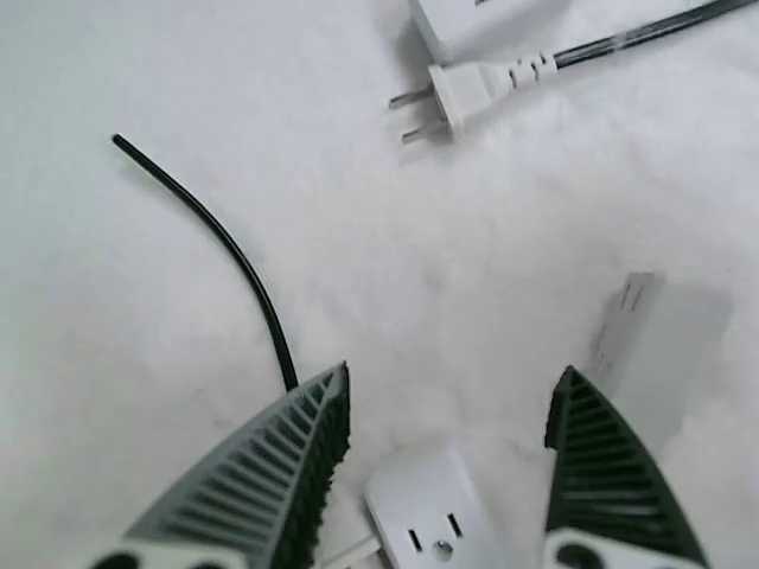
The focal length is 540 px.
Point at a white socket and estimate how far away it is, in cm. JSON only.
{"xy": [426, 522], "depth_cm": 15.6}
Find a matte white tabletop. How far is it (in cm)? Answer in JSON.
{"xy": [142, 71], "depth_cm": 17.0}
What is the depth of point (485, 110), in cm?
15.7
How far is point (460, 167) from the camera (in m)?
0.158
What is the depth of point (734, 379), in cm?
14.9
